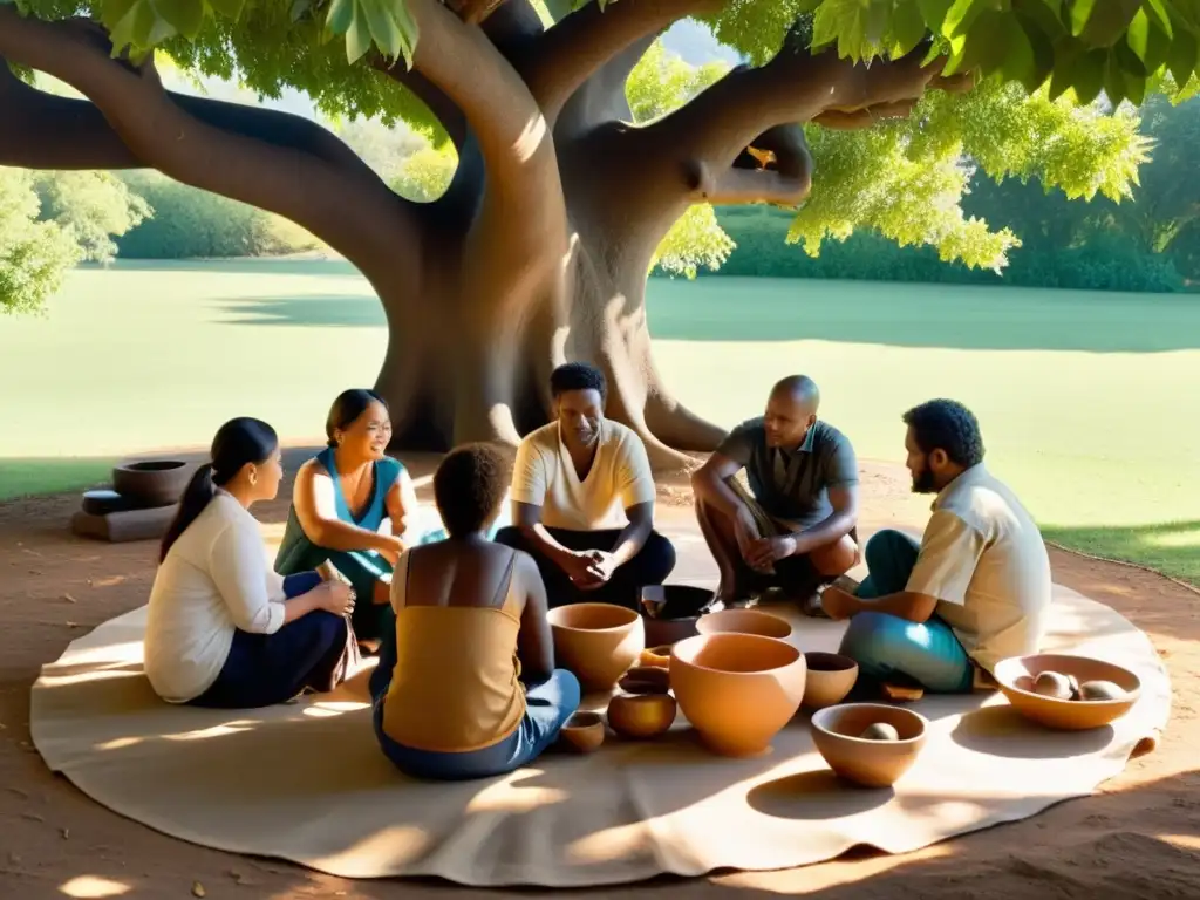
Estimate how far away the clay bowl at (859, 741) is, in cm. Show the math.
Endpoints: (811, 736), (926, 736)
Physical size ≈ 29.1 cm
Size in pixels = 926 − 811 = 115 px
Focal length ≈ 1170 px
Depth = focal length × physical size ÷ size in pixels = 1170 × 29.1 ÷ 115 = 296.1 cm
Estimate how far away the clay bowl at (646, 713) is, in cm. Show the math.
Endpoints: (606, 715), (676, 715)
Physical size ≈ 19.6 cm
Size in pixels = 676 − 606 = 70 px
Depth = focal length × physical size ÷ size in pixels = 1170 × 19.6 ÷ 70 = 327.6 cm
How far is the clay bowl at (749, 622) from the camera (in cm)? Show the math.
Endpoints: (697, 620), (792, 626)
Physical size ≈ 29.7 cm
Size in pixels = √((792 − 697)² + (626 − 620)²) = 95 px
Depth = focal length × physical size ÷ size in pixels = 1170 × 29.7 ÷ 95 = 365.8 cm
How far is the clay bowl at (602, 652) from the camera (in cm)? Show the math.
Endpoints: (554, 647), (644, 647)
Physical size ≈ 27.4 cm
Size in pixels = 644 − 554 = 90 px
Depth = focal length × physical size ÷ size in pixels = 1170 × 27.4 ÷ 90 = 356.2 cm
